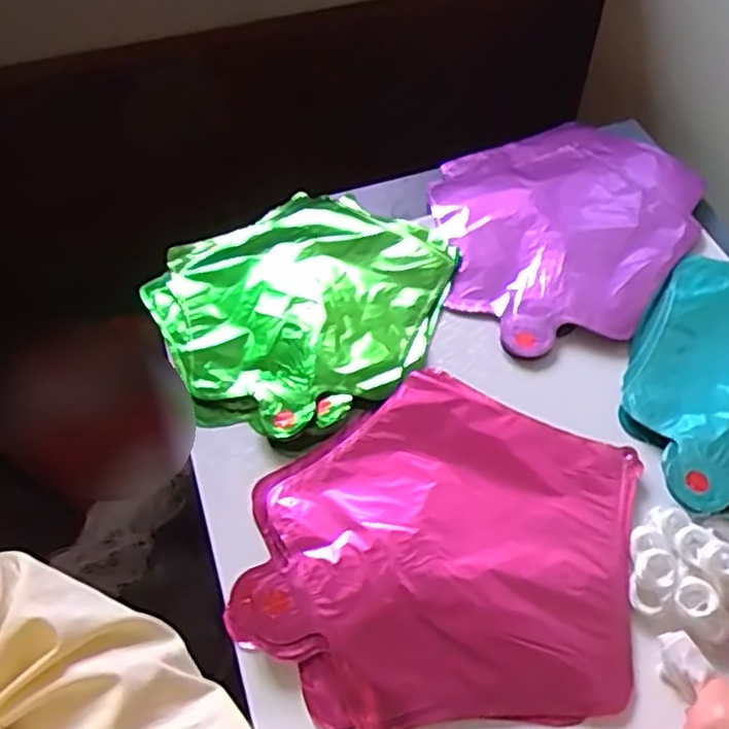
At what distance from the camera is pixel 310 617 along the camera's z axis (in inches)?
17.42

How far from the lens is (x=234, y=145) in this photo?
1.15m

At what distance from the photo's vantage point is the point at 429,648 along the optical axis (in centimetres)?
43.5

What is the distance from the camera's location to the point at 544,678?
426mm

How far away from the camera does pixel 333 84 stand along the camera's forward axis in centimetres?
108.5

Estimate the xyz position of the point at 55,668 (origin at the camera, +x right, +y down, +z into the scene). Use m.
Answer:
(-0.161, 0.158, 0.367)

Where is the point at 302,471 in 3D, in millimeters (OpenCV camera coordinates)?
(-45, 77, 507)

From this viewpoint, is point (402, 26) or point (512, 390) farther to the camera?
point (402, 26)

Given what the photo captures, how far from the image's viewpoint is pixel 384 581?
45.4cm

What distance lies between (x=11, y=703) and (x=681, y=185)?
2.212ft

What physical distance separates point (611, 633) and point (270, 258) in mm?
407

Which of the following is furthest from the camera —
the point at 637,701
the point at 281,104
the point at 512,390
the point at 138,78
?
the point at 281,104

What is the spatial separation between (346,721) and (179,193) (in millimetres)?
940

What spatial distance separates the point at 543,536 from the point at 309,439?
0.18 m

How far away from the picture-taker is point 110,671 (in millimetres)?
373

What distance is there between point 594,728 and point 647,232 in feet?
1.35

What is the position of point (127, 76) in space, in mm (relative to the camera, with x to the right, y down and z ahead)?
(-326, -395, 970)

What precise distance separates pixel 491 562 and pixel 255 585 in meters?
0.15

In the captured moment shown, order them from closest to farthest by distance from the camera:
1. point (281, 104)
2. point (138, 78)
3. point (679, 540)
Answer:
point (679, 540), point (138, 78), point (281, 104)

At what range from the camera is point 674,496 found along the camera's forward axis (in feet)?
1.59

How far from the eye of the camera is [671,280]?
1.974ft

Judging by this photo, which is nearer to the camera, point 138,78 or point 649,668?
point 649,668

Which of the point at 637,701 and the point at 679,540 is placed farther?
the point at 679,540
